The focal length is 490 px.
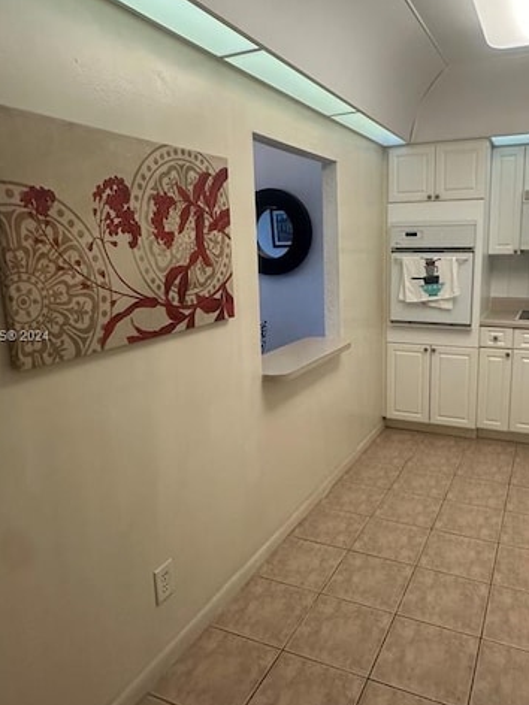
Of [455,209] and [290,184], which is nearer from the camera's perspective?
[455,209]

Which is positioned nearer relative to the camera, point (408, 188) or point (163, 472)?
point (163, 472)

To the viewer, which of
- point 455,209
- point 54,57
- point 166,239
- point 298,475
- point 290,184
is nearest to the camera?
point 54,57

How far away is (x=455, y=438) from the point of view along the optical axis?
356cm

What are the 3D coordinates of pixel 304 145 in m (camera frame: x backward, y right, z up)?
(-2.40, 0.22, 1.04)

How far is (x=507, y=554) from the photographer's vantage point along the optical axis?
223 centimetres

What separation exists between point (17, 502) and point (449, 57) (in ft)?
10.2

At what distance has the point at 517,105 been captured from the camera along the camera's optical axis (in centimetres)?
282

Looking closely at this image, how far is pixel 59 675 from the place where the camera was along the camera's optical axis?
4.91 ft

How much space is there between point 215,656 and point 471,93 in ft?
10.9

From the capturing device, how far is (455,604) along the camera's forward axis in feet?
6.44

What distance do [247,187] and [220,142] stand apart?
209 mm

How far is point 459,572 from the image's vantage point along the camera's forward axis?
214cm

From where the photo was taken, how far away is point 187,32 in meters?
1.62

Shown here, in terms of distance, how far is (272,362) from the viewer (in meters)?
2.44

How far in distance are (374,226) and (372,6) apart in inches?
57.3

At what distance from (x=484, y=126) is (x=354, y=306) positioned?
1451mm

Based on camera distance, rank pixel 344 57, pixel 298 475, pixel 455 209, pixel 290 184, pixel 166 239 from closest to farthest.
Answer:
1. pixel 166 239
2. pixel 344 57
3. pixel 298 475
4. pixel 455 209
5. pixel 290 184

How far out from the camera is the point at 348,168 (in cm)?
289

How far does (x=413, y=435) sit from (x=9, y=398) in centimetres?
302

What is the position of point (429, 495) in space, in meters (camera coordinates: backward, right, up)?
(-2.82, 1.00, -0.84)

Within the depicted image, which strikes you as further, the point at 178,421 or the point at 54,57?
the point at 178,421

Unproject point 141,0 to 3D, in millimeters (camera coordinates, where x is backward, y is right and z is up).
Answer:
(-1439, -339, 1017)
